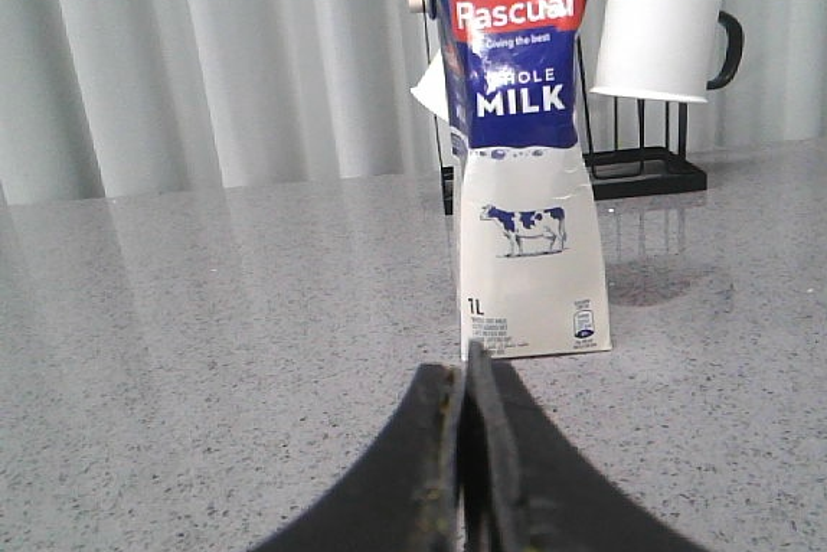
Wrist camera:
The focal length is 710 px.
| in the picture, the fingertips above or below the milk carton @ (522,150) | below |
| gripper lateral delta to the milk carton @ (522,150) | right 2.9 cm |
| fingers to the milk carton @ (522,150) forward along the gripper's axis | 20.3 cm |
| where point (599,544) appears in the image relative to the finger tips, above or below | below |
